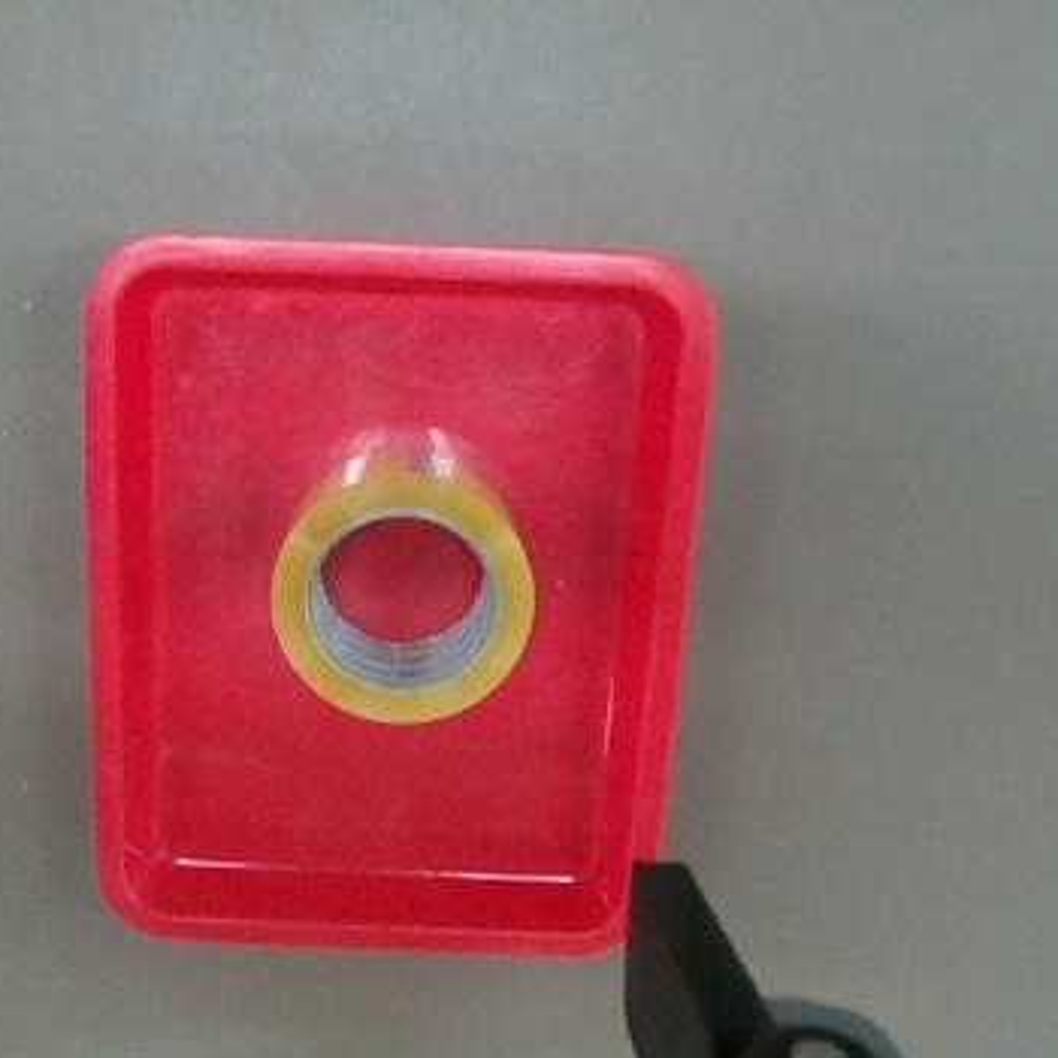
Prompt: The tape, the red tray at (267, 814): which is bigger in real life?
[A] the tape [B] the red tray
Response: B

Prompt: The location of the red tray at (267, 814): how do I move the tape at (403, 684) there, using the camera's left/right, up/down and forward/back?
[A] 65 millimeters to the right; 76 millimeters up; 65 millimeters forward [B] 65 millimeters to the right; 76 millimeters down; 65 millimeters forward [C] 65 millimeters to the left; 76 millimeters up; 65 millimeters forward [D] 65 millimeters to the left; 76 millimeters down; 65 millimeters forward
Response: D

